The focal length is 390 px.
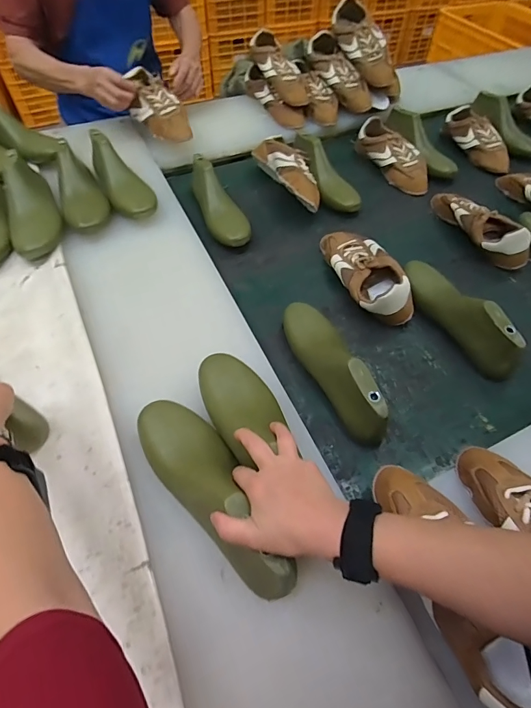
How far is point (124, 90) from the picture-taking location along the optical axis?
84.7 cm

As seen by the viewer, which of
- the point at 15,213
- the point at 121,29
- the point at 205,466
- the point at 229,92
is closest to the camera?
the point at 205,466

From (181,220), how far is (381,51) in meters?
0.73

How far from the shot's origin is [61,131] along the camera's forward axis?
0.96 m

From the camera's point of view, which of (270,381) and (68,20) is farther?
(68,20)

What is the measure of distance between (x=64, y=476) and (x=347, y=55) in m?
1.16

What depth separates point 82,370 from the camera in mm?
569

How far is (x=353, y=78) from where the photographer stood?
0.99 m

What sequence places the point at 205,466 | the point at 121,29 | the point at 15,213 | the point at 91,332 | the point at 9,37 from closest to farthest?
the point at 205,466
the point at 91,332
the point at 15,213
the point at 9,37
the point at 121,29

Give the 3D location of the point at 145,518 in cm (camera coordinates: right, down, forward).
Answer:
(-13.7, 18.7, 46.0)

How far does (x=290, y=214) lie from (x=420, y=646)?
76.2cm

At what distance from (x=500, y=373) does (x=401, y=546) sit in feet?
1.42

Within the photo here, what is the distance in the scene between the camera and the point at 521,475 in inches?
17.90

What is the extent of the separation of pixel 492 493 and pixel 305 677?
0.28 metres

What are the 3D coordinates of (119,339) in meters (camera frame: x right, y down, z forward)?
(-0.224, -0.023, 0.606)

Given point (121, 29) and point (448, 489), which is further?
point (121, 29)

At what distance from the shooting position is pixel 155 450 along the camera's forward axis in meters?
0.47

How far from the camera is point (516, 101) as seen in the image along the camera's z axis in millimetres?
1136

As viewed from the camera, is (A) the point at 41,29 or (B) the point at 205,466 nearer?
(B) the point at 205,466

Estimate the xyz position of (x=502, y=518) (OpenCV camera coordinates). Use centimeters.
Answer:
(25.8, 17.8, 42.7)

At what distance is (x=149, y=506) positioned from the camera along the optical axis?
18.52 inches

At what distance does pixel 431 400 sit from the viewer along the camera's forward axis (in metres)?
0.61

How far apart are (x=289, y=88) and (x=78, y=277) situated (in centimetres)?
71.4
